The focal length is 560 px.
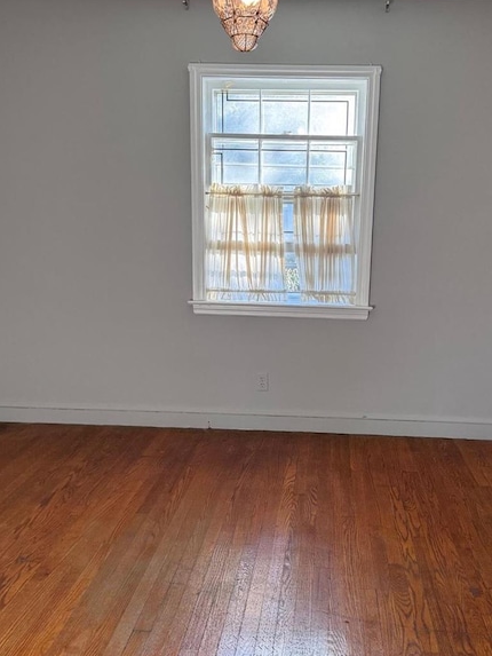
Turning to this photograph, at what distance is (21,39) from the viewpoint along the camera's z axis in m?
3.54

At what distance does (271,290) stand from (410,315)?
0.90 m

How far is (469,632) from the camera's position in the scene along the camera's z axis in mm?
1889

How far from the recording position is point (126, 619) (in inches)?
79.1

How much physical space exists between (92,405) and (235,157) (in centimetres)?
190

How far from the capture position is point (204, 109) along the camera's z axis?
3.47 meters

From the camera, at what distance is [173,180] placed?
3.55 meters

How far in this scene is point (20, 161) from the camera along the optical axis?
367 cm

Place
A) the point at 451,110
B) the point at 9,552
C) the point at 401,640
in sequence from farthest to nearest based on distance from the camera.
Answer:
the point at 451,110 → the point at 9,552 → the point at 401,640

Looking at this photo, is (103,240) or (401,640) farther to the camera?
(103,240)

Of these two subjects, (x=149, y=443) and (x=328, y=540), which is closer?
(x=328, y=540)

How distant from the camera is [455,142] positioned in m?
3.29

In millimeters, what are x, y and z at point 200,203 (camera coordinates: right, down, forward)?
(-273, -773, 3544)

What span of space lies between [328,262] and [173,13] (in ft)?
5.65

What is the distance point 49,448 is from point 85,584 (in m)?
1.46

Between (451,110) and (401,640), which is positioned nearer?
(401,640)

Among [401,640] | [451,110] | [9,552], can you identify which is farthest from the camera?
[451,110]

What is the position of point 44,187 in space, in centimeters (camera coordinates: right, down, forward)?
(-126, -88, 367)

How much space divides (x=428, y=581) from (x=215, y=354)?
6.54 ft

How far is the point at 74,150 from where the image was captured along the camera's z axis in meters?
3.61

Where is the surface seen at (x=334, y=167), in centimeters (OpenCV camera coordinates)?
(55, -99, 345)

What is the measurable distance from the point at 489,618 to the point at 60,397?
297 centimetres

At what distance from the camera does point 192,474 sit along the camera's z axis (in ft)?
10.3
